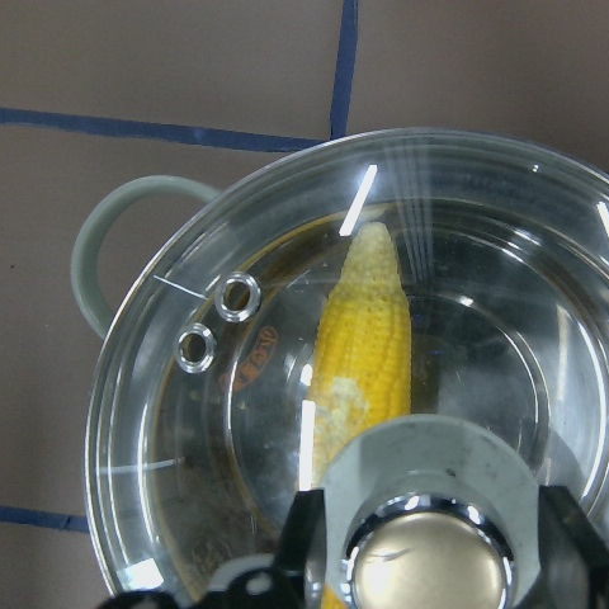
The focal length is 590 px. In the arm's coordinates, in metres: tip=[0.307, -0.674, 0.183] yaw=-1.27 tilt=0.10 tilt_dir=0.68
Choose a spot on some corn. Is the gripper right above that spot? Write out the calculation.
Corn: at (360, 379)
Going straight down, the gripper lands at: (430, 516)
Gap right in the picture ≈ -0.026 m
Gap up in the picture ≈ 0.025 m
Picture right, in the arm's axes = (cos(yaw), sin(yaw)) = (cos(-1.27), sin(-1.27)) = (0.296, -0.955)
Picture up, in the arm's axes = (-sin(yaw), cos(yaw)) = (0.955, 0.296)
Move = gap right · picture right + gap up · picture up = -0.026 · (0.296, -0.955) + 0.025 · (0.955, 0.296) = (0.016, 0.032) m
Target = tip + move = (0.307, -0.674) + (0.016, 0.032) = (0.323, -0.642) m
Distance to move = √(0.016² + 0.032²) = 0.036 m
Lined up (within 0.02 m)? 0.036 ≥ 0.02, so no
